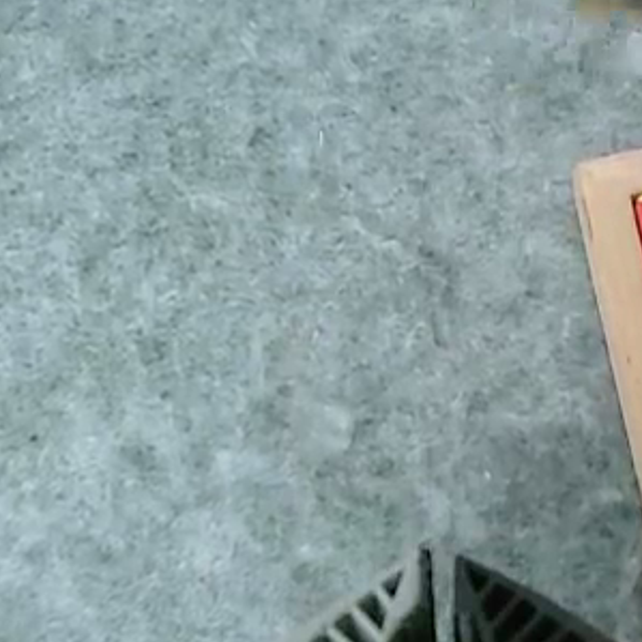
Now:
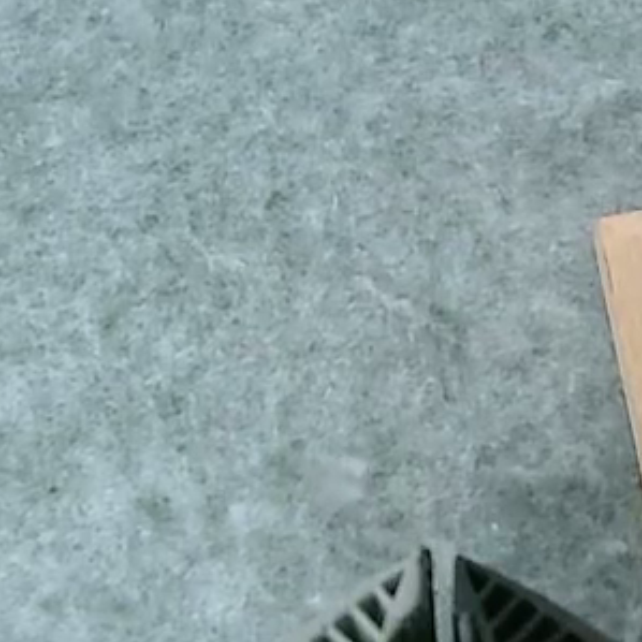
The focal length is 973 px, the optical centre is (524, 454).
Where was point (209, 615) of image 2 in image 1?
[196, 565]
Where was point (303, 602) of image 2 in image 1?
[292, 552]
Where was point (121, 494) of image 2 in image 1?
[104, 442]
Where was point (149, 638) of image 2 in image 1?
[135, 589]
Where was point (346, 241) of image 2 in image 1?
[333, 180]
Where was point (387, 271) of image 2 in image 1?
[376, 211]
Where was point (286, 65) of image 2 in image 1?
out of view
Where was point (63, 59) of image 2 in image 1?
out of view
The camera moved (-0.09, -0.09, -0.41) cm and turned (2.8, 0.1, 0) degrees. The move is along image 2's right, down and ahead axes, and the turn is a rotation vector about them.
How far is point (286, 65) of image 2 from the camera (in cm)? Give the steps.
In image 1: out of view, so can't triangulate
Estimated depth ≈ 21.3 cm
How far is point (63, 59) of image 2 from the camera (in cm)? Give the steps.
In image 1: out of view, so can't triangulate
Estimated depth ≈ 21.5 cm
